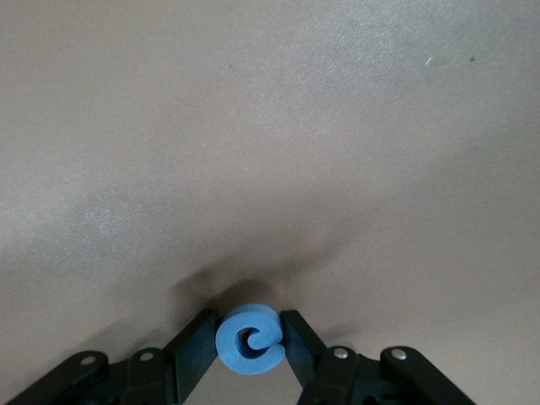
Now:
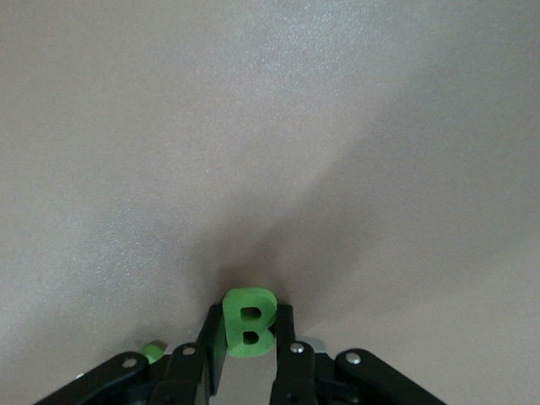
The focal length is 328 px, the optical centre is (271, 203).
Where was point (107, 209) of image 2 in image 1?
[59, 242]
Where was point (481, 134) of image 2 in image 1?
[438, 281]
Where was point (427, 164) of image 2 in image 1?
[379, 293]
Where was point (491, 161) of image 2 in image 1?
[440, 308]
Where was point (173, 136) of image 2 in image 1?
[144, 194]
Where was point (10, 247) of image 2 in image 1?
out of view
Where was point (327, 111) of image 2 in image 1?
[300, 217]
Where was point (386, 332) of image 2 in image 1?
out of view
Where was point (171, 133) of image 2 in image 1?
[143, 191]
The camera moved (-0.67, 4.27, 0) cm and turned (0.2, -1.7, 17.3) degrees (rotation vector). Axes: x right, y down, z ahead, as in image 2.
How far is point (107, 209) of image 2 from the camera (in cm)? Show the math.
Match in image 1: (59, 242)
Lens distortion: small
Without the rotation = (59, 242) rotated by (-0.2, 1.7, -17.3) degrees = (93, 301)
Shift in y = 301 − 209 = 92 px
Pixels from centre = 301 − 203 = 98 px
Depth = (focal length × move down − pixels from centre × move ahead) / shift = (328 × 4.27 − 98 × 0) / 92 = (1400.56 − 0) / 92 = 1400.56 / 92 = 15.2 cm
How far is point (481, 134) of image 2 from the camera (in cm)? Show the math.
Match in image 1: (438, 281)
Lens distortion: small
Without the rotation = (438, 281) rotated by (-0.2, 1.7, -17.3) degrees = (467, 228)
Shift in y = 228 − 134 = 94 px
Pixels from centre = 228 − 203 = 25 px
Depth = (focal length × move down − pixels from centre × move ahead) / shift = (328 × 4.27 − 25 × 0) / 94 = (1400.56 − 0) / 94 = 1400.56 / 94 = 14.9 cm
